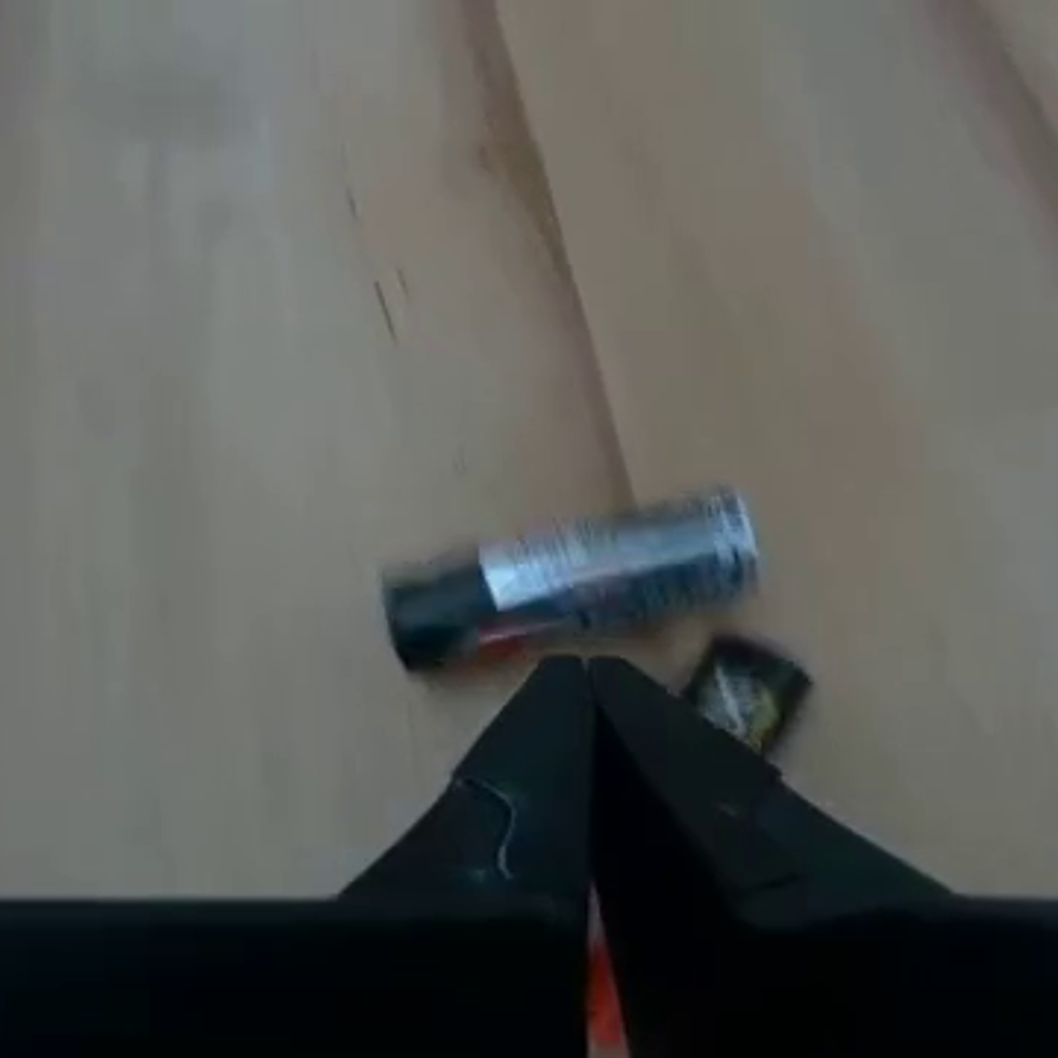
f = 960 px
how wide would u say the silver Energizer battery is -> The silver Energizer battery is approximately 14 mm in width.
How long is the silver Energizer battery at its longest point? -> From one end to the other, the silver Energizer battery is roughly 48 mm.
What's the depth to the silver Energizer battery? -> As far as I can tell, the silver Energizer battery is 122 mm from the camera.
